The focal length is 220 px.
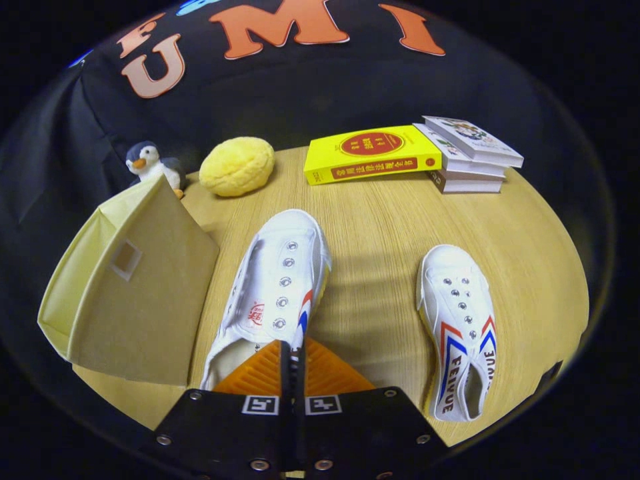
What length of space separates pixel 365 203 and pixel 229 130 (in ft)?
1.802

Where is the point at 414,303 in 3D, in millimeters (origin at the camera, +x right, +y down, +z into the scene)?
(112, 83, 230)

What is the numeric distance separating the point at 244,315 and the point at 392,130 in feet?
1.688

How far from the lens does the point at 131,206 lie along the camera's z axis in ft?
0.744

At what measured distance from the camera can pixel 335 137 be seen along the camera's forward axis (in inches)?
19.02

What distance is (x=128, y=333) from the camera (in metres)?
0.123

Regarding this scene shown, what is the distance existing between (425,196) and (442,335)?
283 mm

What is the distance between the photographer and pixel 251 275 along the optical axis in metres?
0.173

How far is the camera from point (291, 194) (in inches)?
16.47

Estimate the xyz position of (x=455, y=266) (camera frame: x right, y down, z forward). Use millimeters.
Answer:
(152, 31, 209)

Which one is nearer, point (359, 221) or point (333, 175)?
point (359, 221)

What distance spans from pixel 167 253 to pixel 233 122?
58.8 centimetres

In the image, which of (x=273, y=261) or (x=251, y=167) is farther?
(x=251, y=167)

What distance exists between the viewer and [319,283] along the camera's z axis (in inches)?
6.19

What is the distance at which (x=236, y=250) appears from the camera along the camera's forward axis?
335 millimetres

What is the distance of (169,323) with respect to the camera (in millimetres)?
186

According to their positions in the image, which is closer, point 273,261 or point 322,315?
point 273,261
